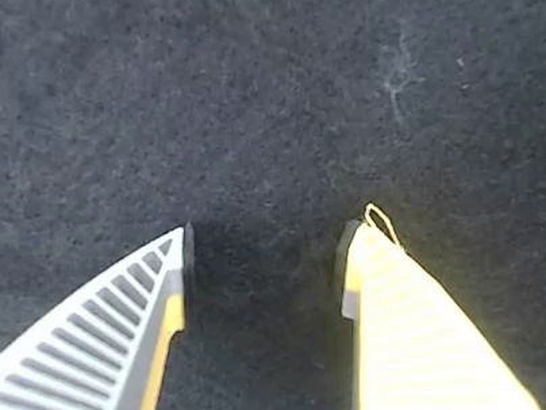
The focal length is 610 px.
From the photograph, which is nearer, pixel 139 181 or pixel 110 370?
pixel 110 370

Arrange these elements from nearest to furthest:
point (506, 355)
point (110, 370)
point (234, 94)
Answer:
point (110, 370)
point (234, 94)
point (506, 355)

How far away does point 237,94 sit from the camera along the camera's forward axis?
0.11 metres

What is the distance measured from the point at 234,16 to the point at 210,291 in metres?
0.05

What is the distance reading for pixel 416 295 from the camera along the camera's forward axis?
10.1 cm

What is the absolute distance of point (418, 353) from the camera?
0.297 feet

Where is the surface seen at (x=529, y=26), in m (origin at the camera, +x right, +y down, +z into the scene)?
(0.043, -0.030, 0.105)

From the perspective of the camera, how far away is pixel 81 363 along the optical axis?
0.09 meters

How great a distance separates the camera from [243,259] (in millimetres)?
121

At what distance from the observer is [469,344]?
92mm

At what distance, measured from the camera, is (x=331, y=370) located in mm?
130

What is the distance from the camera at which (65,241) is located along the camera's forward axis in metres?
0.12

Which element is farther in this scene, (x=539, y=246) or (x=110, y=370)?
(x=539, y=246)

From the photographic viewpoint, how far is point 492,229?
0.12 m

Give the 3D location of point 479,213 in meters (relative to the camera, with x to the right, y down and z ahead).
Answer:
(0.038, 0.001, 0.118)

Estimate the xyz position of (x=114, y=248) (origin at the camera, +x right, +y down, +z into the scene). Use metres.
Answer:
(-0.031, 0.009, 0.119)

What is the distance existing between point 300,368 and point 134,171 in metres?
0.05

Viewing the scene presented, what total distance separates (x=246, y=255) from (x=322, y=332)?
0.02 meters

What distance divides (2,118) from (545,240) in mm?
103

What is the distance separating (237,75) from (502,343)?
0.07m

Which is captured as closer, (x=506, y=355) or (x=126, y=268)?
(x=126, y=268)

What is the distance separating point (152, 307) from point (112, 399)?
1.9 centimetres

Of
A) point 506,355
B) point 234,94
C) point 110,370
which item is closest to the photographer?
point 110,370
